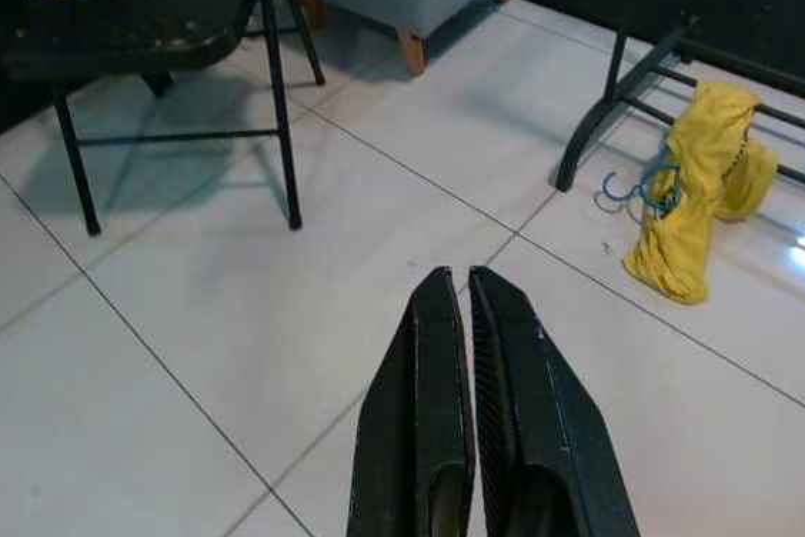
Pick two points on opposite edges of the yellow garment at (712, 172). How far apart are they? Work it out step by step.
Real size ~ 36.8 cm
Opposite edges: (655, 287), (752, 93)
Apparent size = sqrt((752 - 655)**2 + (287 - 93)**2) = 217 px
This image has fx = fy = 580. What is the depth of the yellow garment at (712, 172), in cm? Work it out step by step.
Depth = focal length * real size / apparent size = 580 * 36.8 / 217 = 98.4 cm
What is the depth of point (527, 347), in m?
0.084
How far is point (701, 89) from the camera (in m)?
0.981
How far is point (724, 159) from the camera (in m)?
0.920
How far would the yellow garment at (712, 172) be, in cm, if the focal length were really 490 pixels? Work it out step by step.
Depth = focal length * real size / apparent size = 490 * 36.8 / 217 = 83.1 cm
